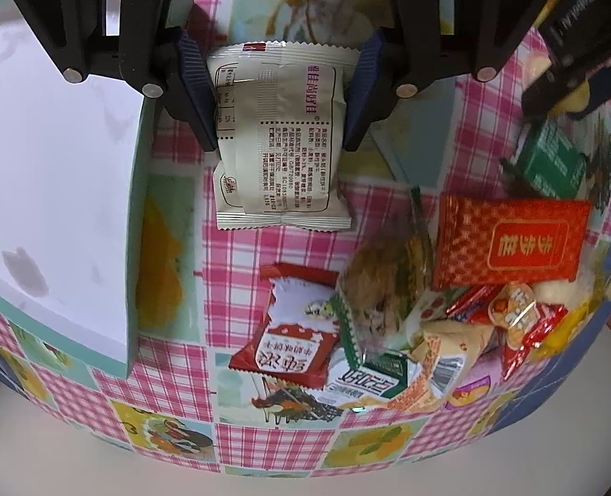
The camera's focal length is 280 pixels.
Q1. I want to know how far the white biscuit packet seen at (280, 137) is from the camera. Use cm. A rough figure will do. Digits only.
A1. 10

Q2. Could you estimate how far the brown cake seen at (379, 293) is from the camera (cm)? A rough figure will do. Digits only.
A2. 12

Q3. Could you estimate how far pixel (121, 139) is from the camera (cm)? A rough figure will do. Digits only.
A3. 11

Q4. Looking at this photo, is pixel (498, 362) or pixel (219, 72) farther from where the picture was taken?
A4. pixel (498, 362)

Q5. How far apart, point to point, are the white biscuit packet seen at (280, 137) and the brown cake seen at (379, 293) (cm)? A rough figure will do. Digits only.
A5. 8

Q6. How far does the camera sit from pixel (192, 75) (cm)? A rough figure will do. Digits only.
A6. 7

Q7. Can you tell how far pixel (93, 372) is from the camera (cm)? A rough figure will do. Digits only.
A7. 20

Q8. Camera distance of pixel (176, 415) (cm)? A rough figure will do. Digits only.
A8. 23

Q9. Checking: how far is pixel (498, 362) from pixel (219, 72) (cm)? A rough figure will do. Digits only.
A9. 30

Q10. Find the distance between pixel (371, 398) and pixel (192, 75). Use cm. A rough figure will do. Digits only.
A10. 21

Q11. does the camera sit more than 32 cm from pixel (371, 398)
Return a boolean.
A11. False

